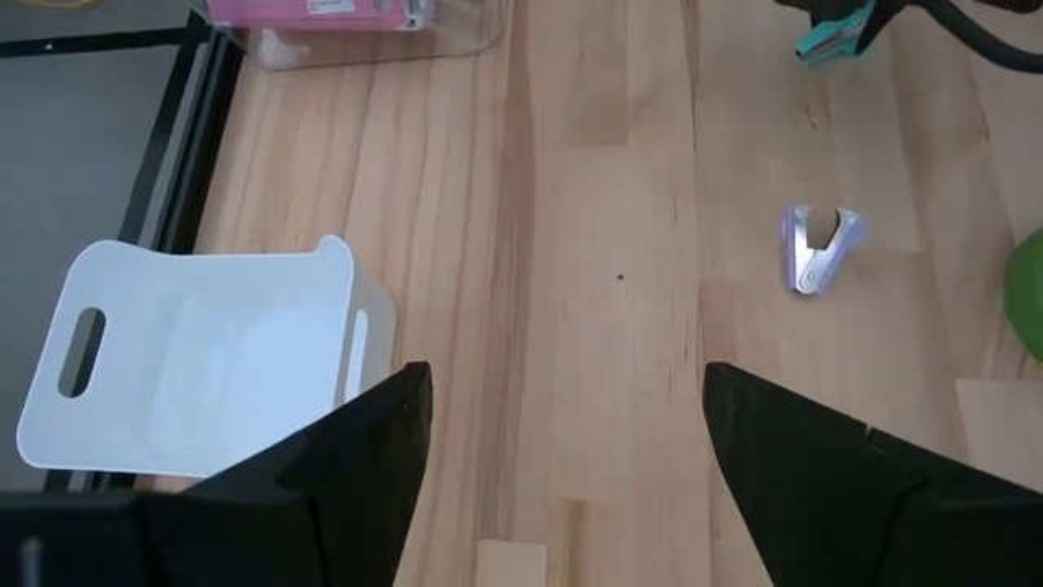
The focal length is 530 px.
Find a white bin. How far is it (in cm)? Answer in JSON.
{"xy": [248, 336], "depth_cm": 38.3}
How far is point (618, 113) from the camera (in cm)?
38.9
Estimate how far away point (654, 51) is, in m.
0.40
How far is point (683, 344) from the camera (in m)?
0.33
